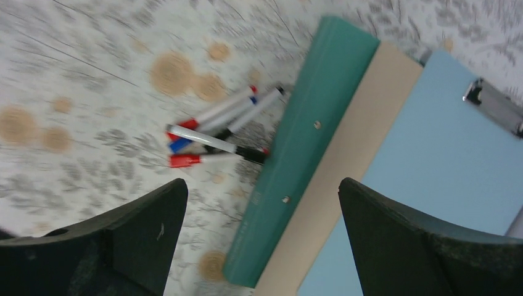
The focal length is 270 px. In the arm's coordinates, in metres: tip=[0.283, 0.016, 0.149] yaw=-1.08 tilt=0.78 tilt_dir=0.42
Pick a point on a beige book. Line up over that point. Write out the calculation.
Beige book: pixel (393, 73)
Spot straight below the gripper: (255, 155)
Gap right in the picture ≈ 0.141 m
Gap up in the picture ≈ 0.084 m
Picture right, in the arm's axes = (cos(yaw), sin(yaw)) = (cos(-1.08), sin(-1.08)) = (0.471, -0.882)
Picture up, in the arm's axes = (-sin(yaw), cos(yaw)) = (0.882, 0.471)
Move = gap right × picture right + gap up × picture up = 0.141 × (0.471, -0.882) + 0.084 × (0.882, 0.471) = (0.140, -0.085) m
Target = tip + move = (0.283, 0.016) + (0.140, -0.085) = (0.423, -0.069) m
Length of the move = √(0.140² + (-0.085)²) = 0.164 m
Lined up before moving (within 0.02 m)? 0.164 ≥ 0.02, so no
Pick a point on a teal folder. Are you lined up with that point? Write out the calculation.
Teal folder: pixel (343, 46)
Spot straight below the gripper: (255, 155)
Gap right in the picture ≈ 0.092 m
Gap up in the picture ≈ 0.113 m
Picture right, in the arm's axes = (cos(yaw), sin(yaw)) = (cos(-1.08), sin(-1.08)) = (0.471, -0.882)
Picture up, in the arm's axes = (-sin(yaw), cos(yaw)) = (0.882, 0.471)
Move = gap right × picture right + gap up × picture up = 0.092 × (0.471, -0.882) + 0.113 × (0.882, 0.471) = (0.143, -0.028) m
Target = tip + move = (0.283, 0.016) + (0.143, -0.028) = (0.426, -0.012) m
Length of the move = √(0.143² + (-0.028)²) = 0.146 m
Lined up (within 0.02 m)? 0.146 ≥ 0.02, so no
